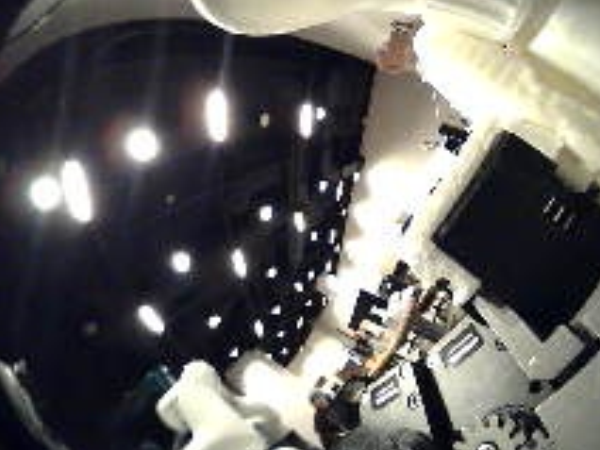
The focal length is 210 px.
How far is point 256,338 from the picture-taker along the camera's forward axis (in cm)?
629.7

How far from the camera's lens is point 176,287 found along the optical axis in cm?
380.5

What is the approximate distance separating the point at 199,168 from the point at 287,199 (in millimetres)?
2231

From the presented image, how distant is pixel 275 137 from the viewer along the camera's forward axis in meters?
4.09

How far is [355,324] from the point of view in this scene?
221.2cm

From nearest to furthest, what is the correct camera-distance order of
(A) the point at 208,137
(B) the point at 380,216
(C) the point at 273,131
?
(A) the point at 208,137
(C) the point at 273,131
(B) the point at 380,216

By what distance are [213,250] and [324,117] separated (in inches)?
147.69

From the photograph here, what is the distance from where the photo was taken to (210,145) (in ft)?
10.58

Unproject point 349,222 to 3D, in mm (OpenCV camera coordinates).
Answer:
(1631, -87, 7034)

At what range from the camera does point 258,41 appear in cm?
287.3

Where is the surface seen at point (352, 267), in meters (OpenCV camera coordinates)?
(1.781, 1.509, 7.288)

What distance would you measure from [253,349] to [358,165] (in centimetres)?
669.0

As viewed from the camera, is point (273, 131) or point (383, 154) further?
point (383, 154)

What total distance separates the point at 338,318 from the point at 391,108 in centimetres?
729.3

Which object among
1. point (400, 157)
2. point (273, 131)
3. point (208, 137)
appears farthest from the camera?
point (400, 157)

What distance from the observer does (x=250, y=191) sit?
4.23 meters

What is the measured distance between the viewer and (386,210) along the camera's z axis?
5799 mm

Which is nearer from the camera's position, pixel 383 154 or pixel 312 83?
pixel 312 83

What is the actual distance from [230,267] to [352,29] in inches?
185.44

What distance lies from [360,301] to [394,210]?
4.25 meters

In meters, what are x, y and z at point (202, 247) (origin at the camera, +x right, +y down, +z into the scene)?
(-1.831, 0.423, 3.958)

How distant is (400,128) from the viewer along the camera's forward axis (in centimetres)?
491.1

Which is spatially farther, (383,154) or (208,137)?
(383,154)
